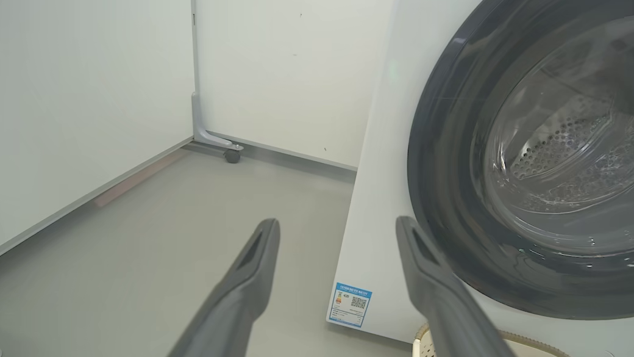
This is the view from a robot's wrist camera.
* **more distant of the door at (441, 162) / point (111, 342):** point (111, 342)
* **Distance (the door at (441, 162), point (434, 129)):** 39 mm
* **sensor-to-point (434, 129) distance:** 307 mm
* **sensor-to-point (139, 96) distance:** 775 mm
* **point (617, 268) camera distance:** 319 mm
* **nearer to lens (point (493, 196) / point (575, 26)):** point (575, 26)
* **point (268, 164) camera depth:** 1048 mm
